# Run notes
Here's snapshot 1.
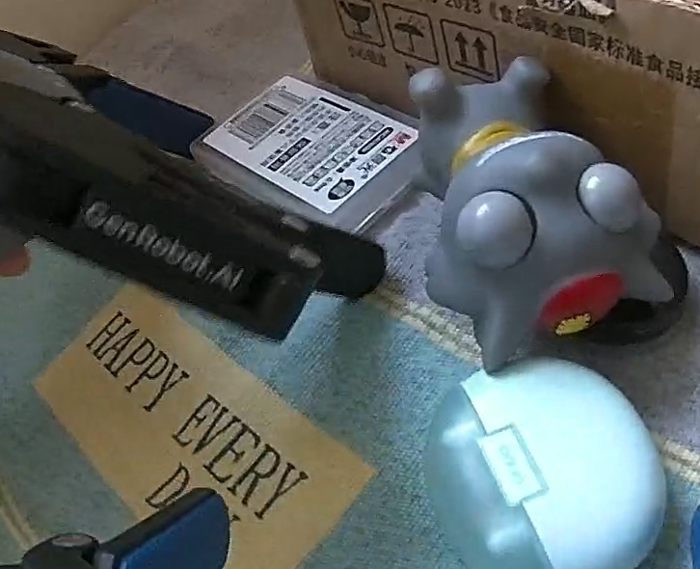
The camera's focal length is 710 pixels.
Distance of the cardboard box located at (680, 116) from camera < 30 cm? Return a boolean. True
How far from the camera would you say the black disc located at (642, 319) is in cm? About 17.1 cm.
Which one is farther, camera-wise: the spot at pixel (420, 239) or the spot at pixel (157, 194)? The spot at pixel (420, 239).
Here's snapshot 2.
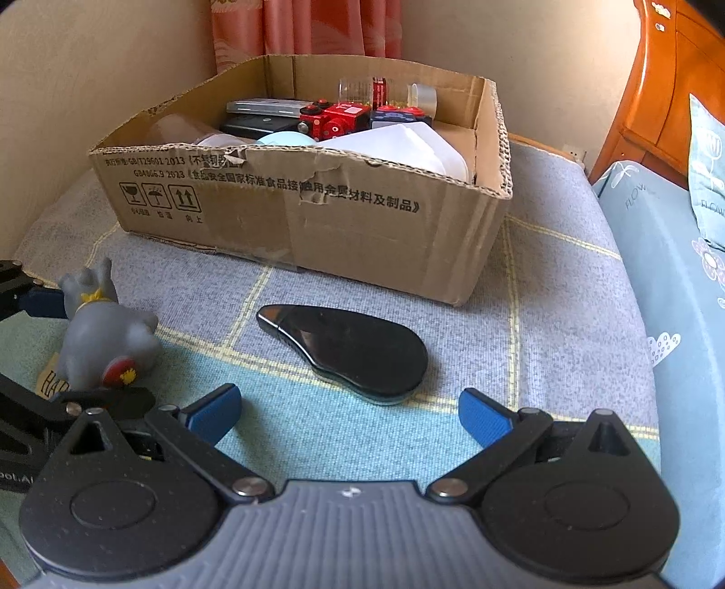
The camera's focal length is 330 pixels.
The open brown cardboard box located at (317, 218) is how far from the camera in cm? About 15.3 cm.
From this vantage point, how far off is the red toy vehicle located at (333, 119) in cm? About 23.4 cm.
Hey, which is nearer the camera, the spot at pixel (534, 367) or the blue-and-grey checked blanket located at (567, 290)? The spot at pixel (534, 367).
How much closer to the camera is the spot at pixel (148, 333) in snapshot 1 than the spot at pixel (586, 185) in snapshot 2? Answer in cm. 5.3 cm.
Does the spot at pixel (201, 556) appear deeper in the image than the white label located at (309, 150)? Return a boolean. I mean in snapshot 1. False
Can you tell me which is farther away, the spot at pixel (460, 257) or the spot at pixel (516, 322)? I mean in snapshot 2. The spot at pixel (516, 322).
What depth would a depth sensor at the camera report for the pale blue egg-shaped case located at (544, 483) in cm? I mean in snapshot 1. About 13.8 cm.
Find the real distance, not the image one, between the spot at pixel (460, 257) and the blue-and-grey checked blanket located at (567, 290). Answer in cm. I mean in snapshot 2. About 10.8 cm.
